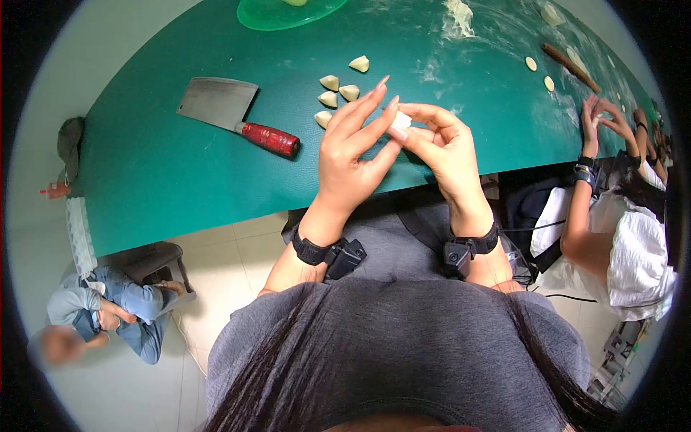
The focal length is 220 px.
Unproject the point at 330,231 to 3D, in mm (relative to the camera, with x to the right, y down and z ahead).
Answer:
(-18, 19, 281)

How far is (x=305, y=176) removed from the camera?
0.304m

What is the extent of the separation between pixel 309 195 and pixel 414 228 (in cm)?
22.8

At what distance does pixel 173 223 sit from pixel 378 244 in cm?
38.3

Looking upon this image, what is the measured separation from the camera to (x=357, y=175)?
0.766ft

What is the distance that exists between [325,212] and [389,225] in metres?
0.219

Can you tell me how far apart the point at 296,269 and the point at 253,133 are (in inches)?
8.03

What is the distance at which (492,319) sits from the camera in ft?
0.537

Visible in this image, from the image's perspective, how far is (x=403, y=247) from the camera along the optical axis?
33.3 cm

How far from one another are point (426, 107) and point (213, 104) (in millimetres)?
330

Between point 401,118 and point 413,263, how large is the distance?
0.697ft

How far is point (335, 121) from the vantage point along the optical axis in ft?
0.742

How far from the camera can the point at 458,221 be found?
254 mm

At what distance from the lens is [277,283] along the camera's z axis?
32.6cm

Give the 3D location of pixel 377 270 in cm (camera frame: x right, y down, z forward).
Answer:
(5.2, 8.3, 33.2)

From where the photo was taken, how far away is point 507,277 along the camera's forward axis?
26.6 centimetres

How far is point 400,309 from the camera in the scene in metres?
0.211

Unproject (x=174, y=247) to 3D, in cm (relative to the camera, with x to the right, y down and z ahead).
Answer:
(-99.9, 18.4, 100.9)
